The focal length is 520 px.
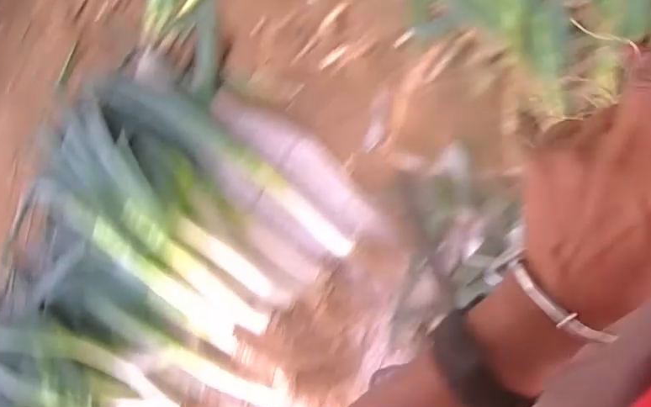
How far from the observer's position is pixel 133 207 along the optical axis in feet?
3.35

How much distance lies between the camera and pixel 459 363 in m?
0.23

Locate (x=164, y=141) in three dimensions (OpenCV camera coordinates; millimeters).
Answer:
(-384, -148, 1168)

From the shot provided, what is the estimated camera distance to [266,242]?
3.198ft

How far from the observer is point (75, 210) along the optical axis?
1.13 meters

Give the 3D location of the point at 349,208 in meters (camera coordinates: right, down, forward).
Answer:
(0.043, 0.009, 0.938)

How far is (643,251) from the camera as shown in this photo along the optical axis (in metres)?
0.19

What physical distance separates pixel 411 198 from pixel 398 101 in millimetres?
182

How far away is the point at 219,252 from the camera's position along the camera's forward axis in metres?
0.96

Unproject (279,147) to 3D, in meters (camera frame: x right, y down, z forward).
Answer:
(-0.098, -0.116, 1.070)

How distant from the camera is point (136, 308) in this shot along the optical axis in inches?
40.33

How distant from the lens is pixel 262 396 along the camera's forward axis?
2.887ft

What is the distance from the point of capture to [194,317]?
0.98 meters
